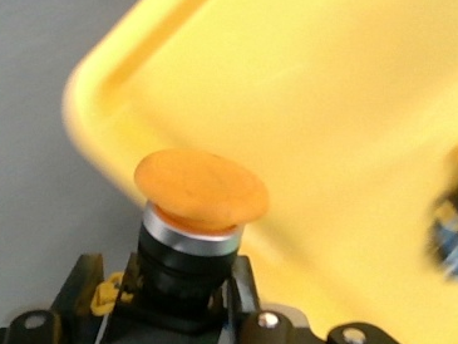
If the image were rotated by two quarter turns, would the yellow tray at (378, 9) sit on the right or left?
Left
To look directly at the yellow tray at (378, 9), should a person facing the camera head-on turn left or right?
Left
